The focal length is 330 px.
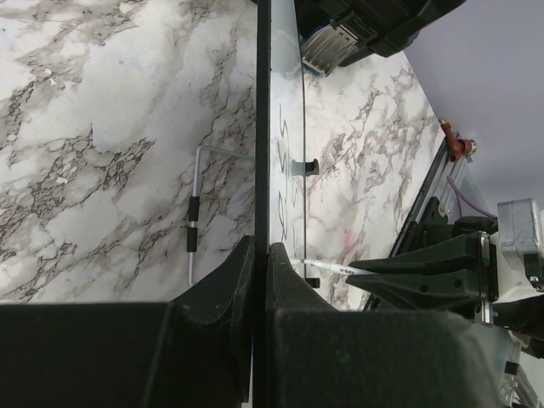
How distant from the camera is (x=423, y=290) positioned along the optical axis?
0.30m

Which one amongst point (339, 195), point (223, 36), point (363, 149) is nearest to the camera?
point (223, 36)

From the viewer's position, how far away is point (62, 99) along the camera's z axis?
0.29 metres

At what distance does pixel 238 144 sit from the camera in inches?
15.69

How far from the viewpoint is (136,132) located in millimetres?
325

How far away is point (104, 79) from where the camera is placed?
31.2cm

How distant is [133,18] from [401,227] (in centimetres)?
51.1

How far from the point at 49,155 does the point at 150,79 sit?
125mm

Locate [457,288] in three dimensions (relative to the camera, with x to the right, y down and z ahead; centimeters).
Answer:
(15.0, 6.6, 27.0)

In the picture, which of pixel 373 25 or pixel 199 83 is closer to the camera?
pixel 199 83

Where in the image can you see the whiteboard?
[287, 127]

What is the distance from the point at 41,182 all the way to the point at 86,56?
0.12 meters

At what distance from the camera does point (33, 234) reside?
0.27m

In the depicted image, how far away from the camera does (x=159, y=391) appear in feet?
0.11

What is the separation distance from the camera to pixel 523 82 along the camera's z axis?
63.5 cm

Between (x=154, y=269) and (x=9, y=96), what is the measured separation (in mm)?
187

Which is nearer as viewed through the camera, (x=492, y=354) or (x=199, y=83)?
(x=199, y=83)

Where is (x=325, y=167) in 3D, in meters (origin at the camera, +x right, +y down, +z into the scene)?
(0.075, -0.060, 0.491)
